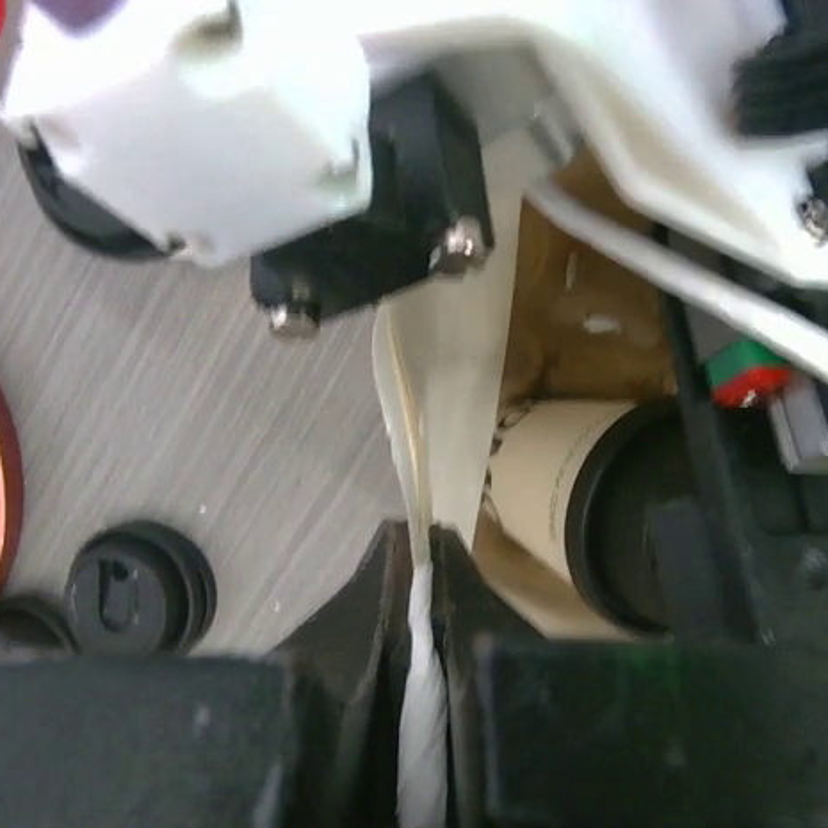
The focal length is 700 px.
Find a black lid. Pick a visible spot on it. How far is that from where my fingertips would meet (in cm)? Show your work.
Where the fingertips would meet: pixel (420, 516), depth ≈ 14.9 cm
Black lid: pixel (638, 467), depth ≈ 24.6 cm
Forward = object depth - fingertip depth = 24.6 - 14.9 = 9.7 cm
Right of the fingertips ≈ 7.5 cm
Down from the fingertips ≈ -0.5 cm
Total distance = sqrt(forward^2 + right^2 + down^2) = sqrt(9.7^2 + 7.5^2 + (-0.5)^2) = 12.3 cm
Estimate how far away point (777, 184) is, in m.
0.088
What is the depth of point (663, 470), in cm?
24.2
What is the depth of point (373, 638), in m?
0.079
